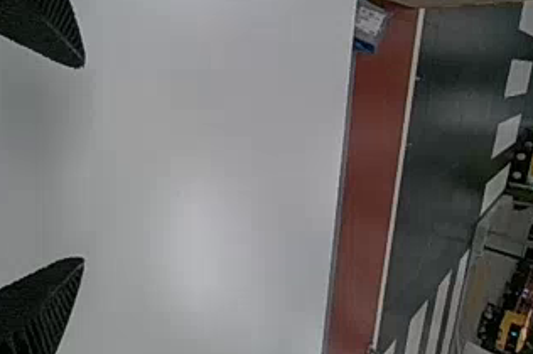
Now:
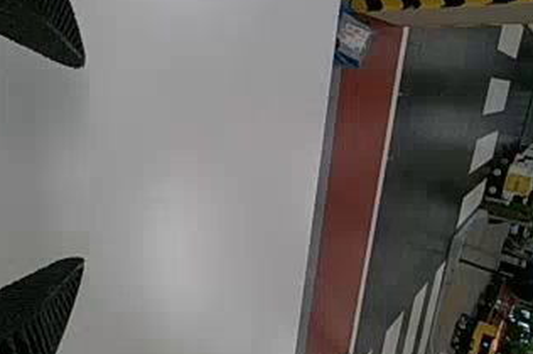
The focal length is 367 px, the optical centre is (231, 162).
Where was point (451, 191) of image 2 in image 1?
[473, 178]
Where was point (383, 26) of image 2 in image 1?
[398, 8]
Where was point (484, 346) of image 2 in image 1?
[513, 335]
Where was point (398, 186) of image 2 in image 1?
[418, 173]
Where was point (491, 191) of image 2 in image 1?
[515, 176]
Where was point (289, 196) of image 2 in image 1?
[313, 170]
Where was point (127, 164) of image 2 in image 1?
[152, 132]
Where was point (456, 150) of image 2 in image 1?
[477, 135]
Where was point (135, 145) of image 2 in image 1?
[160, 113]
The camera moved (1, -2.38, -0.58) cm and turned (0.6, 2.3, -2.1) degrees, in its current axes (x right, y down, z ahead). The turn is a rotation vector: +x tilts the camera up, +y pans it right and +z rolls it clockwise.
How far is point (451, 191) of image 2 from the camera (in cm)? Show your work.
Match in image 1: (473, 178)
Lens distortion: small
Corrected for the turn = (473, 178) rotated by (-0.6, -2.3, 2.1) degrees = (452, 190)
Shift in x = 452 − 451 = 1 px, too small to triangulate
Depth ≈ 500.5 cm
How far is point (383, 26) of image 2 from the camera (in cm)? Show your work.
Match in image 1: (398, 8)
Lens distortion: small
Corrected for the turn = (398, 8) rotated by (-0.6, -2.3, 2.1) degrees = (385, 21)
Shift in y = 21 − 26 = -5 px, too small to triangulate
Depth ≈ 242.2 cm
